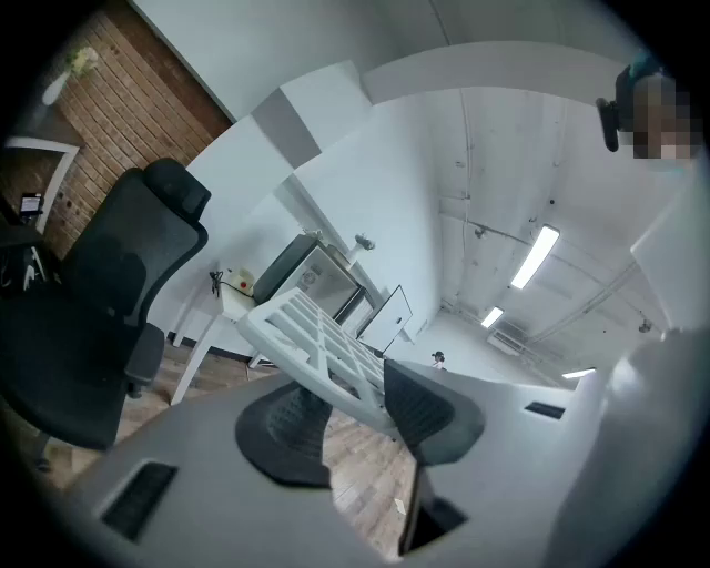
1. Give me the depth of point (403, 355).
4.52 m.
2. the depth at point (493, 190)?
1.51 m.
3. I'd like the distance from the camera to point (345, 210).
1.23 m.
